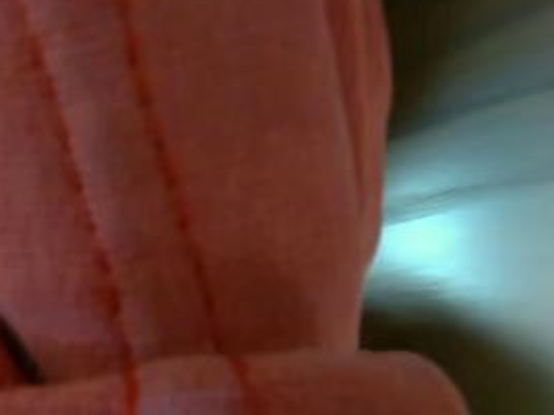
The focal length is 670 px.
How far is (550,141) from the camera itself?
84mm

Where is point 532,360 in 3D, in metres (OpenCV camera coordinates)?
(0.038, 0.023, 0.105)

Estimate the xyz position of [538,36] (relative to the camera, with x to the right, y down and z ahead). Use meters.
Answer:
(0.028, -0.018, 0.077)

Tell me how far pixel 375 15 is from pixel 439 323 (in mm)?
48

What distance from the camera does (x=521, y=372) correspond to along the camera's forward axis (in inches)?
4.22

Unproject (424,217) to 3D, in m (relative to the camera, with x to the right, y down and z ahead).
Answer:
(0.019, 0.002, 0.092)

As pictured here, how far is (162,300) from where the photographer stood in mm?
65

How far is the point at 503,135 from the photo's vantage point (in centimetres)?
8.4

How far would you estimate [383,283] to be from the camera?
100mm

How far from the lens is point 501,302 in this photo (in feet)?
0.325

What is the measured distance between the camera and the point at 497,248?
94 mm

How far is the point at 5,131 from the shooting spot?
61mm

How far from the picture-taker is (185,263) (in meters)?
0.065
